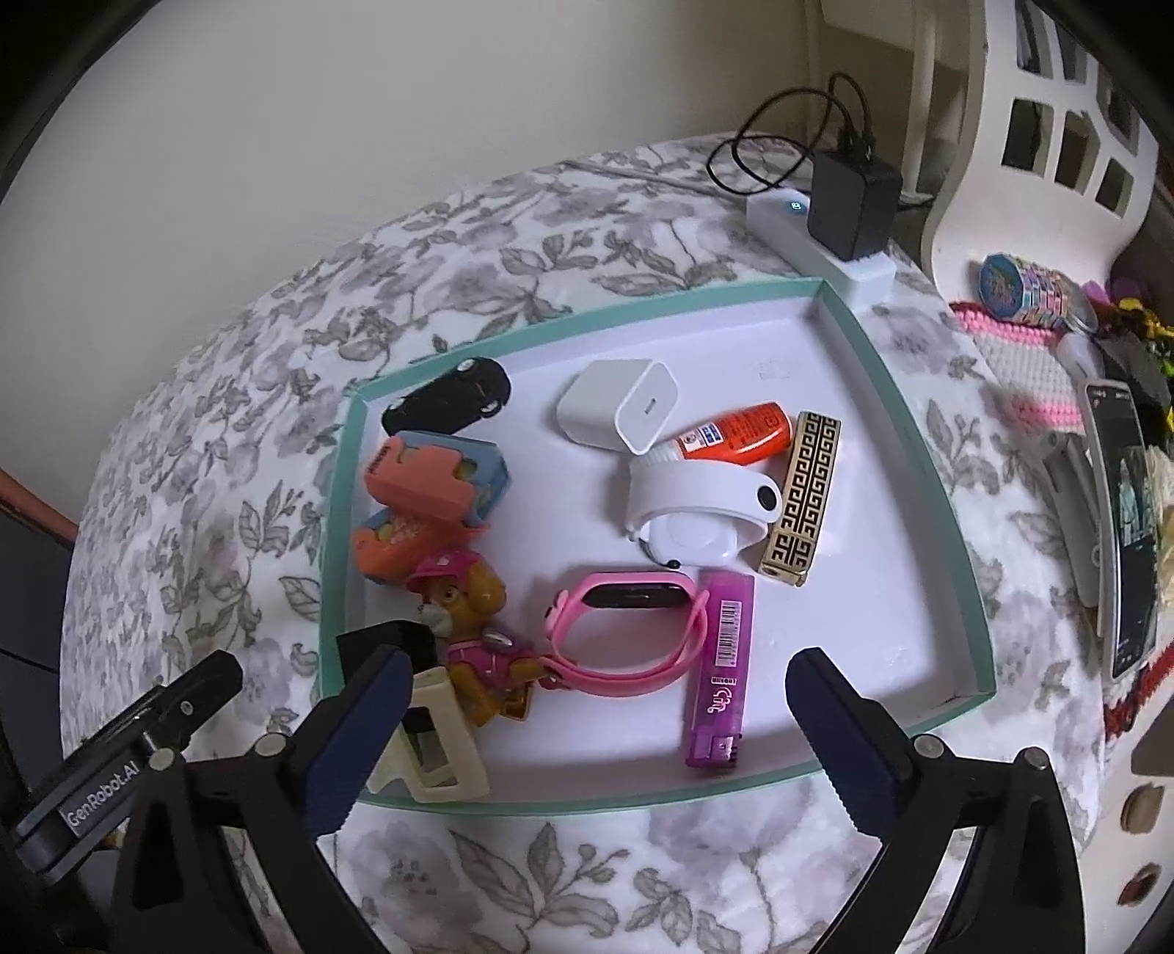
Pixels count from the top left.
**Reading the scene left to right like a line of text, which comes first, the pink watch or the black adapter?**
the pink watch

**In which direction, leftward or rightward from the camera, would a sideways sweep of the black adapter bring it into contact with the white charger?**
leftward

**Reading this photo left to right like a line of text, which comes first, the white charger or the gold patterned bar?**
the white charger

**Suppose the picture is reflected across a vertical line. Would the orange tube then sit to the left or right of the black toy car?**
left

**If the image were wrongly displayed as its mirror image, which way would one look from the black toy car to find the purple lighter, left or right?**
left

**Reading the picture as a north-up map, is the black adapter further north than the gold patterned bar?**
yes

